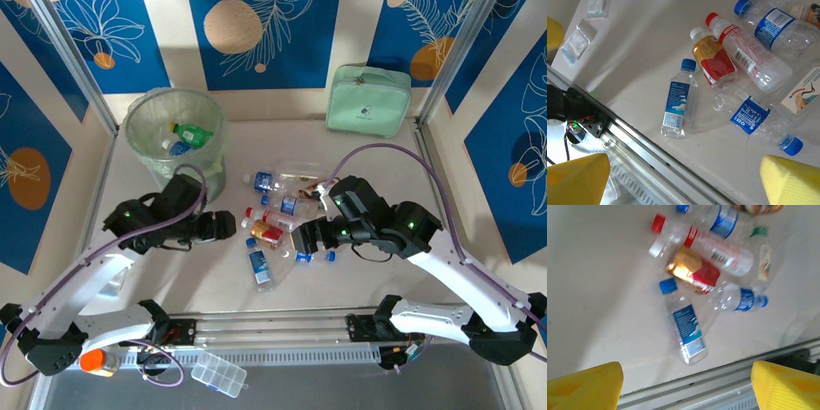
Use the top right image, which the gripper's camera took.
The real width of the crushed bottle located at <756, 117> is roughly 5.4 cm.
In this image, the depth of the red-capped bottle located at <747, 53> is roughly 28.6 cm.
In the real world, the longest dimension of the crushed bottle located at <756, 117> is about 15.5 cm.
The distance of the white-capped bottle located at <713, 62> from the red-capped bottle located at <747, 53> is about 5.9 cm.
